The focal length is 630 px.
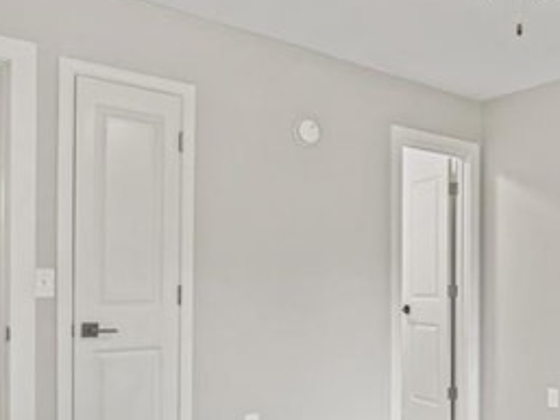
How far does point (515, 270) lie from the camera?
4286 mm

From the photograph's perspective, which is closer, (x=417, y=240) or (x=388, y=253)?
(x=388, y=253)

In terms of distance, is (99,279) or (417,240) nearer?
(99,279)

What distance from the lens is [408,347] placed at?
16.5 feet

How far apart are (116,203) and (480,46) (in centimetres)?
215

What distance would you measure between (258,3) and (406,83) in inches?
52.4

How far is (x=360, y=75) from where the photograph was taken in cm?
415

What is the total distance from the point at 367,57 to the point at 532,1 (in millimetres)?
1203

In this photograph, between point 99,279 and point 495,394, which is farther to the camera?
point 495,394

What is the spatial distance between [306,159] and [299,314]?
924mm

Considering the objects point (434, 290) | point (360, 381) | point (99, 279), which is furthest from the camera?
point (434, 290)

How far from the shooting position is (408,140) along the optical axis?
431 centimetres

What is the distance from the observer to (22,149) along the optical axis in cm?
322

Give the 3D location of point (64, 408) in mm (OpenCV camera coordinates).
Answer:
(-954, 932, 3183)

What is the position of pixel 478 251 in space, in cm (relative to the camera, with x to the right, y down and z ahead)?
(147, 30, 451)

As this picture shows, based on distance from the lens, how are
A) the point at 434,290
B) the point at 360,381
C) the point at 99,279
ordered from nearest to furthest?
1. the point at 99,279
2. the point at 360,381
3. the point at 434,290

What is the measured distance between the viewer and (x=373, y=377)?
401cm

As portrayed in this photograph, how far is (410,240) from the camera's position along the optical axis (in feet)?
16.6

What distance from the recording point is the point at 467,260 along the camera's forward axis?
4499mm

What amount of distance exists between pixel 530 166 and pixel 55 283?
300 centimetres

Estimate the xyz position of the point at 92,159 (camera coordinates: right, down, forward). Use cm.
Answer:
(-84, -22, 337)

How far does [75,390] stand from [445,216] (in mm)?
2734

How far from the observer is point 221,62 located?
372 cm
